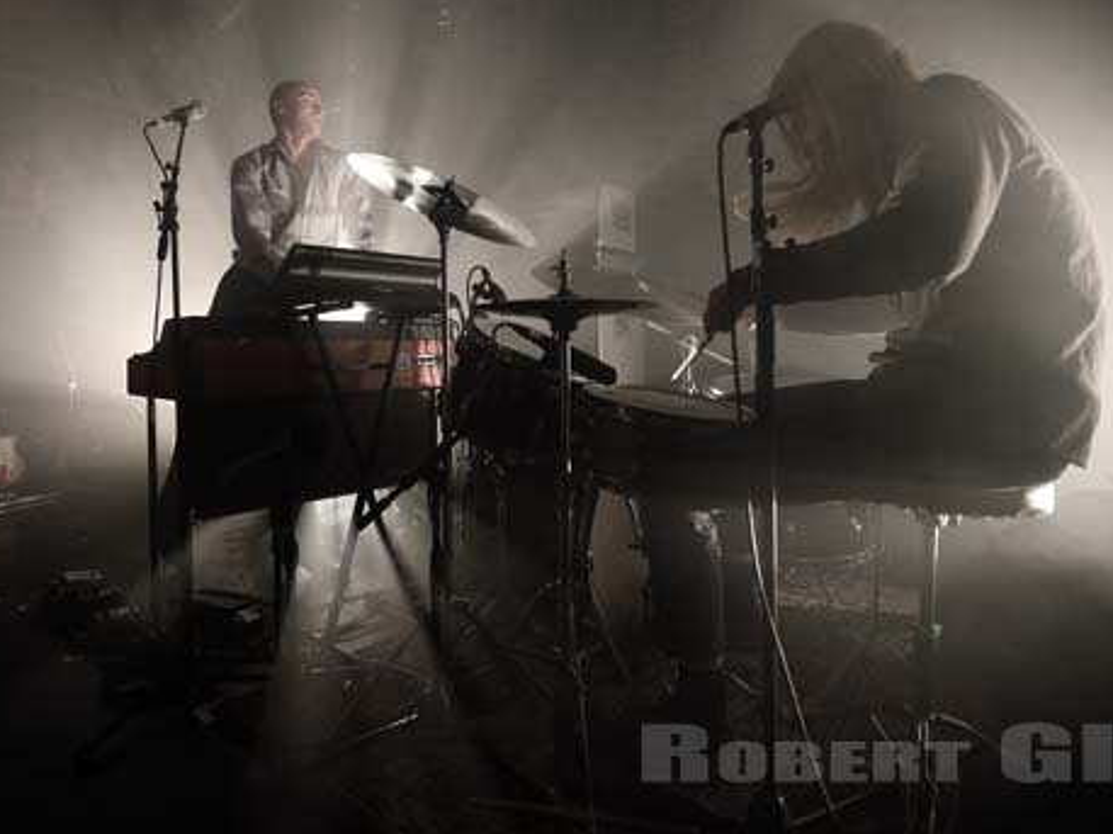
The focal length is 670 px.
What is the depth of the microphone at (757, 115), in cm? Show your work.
Edge pixels: (721, 136), (781, 100)
True size across the view ≈ 15.1 cm
Size in pixels = √((781 - 721)² + (136 - 100)²) = 70 px
Depth = focal length · true size / size in pixels = 670 · 15.1 / 70 = 144.5 cm
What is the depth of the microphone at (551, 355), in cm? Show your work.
Edge pixels: (496, 328), (617, 381)
True size across the view ≈ 38.9 cm
Size in pixels = √((617 - 496)² + (381 - 328)²) = 132 px
Depth = focal length · true size / size in pixels = 670 · 38.9 / 132 = 197.4 cm
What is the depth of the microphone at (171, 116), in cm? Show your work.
Edge pixels: (144, 129), (201, 101)
True size across the view ≈ 26.4 cm
Size in pixels = √((201 - 144)² + (129 - 101)²) = 64 px
Depth = focal length · true size / size in pixels = 670 · 26.4 / 64 = 276.4 cm
